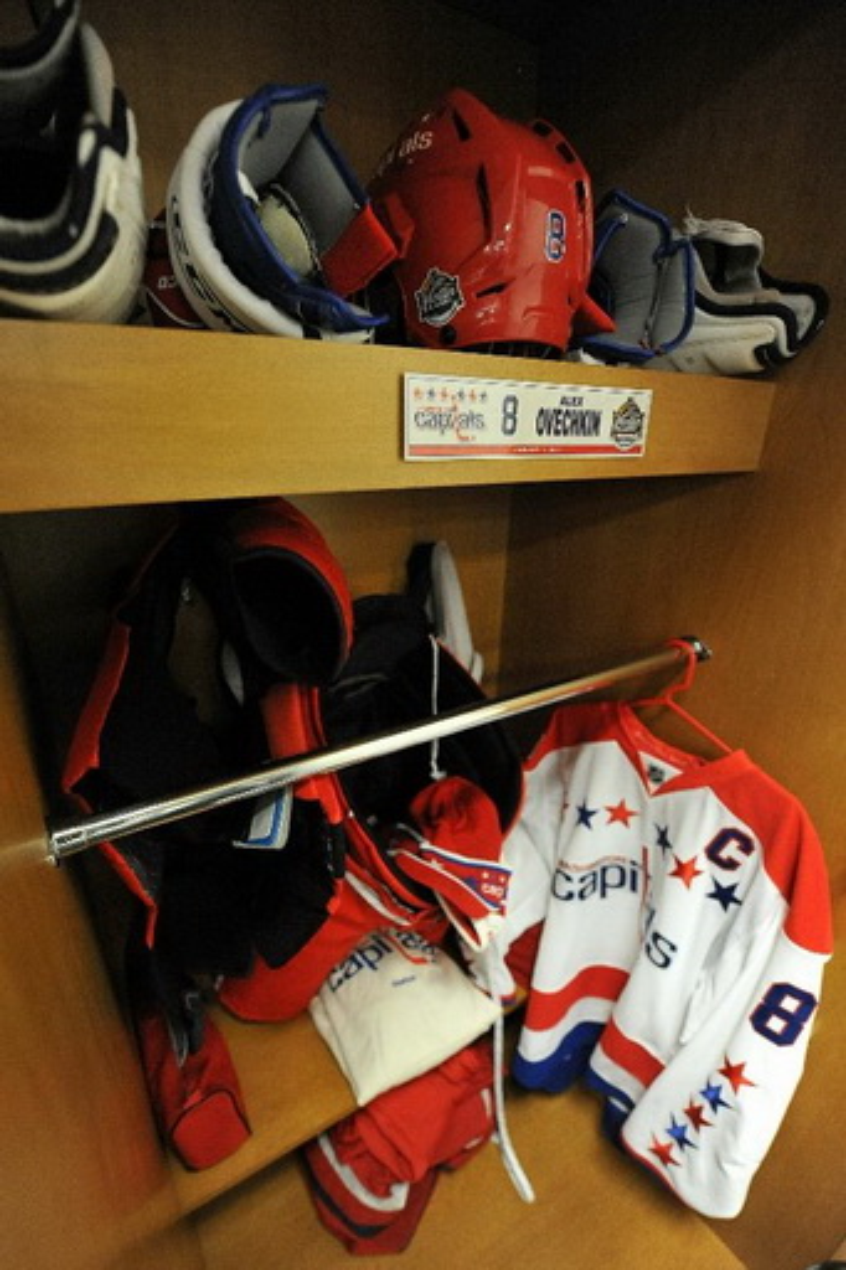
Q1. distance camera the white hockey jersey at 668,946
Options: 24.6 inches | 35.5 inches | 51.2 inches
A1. 35.5 inches

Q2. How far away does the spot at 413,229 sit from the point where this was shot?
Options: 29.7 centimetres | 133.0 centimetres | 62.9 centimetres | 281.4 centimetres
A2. 62.9 centimetres

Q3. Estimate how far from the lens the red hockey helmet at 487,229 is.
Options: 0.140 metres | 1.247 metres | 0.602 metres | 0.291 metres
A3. 0.602 metres

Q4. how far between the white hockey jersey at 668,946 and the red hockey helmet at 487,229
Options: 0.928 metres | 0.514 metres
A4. 0.928 metres

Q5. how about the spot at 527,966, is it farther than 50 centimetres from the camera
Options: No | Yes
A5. Yes

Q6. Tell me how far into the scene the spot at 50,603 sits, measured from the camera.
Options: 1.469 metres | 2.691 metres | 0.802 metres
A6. 0.802 metres

